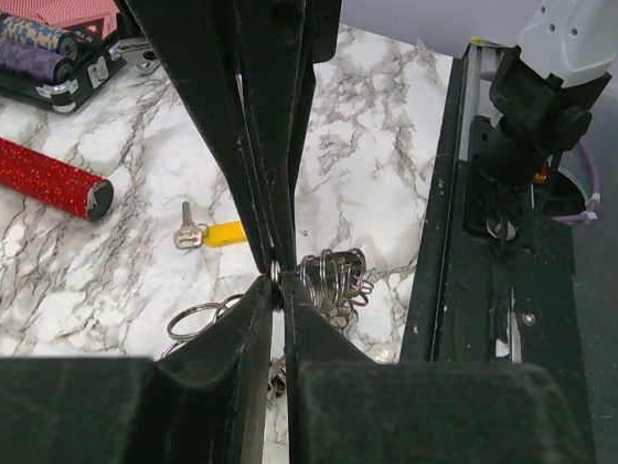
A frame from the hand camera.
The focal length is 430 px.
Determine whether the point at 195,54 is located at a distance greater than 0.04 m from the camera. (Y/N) Y
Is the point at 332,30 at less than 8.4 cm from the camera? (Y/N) N
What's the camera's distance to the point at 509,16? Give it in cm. 64.7 cm
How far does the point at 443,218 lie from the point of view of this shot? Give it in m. 0.449 m
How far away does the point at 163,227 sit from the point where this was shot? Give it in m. 0.382 m
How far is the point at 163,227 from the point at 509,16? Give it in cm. 59.4 cm
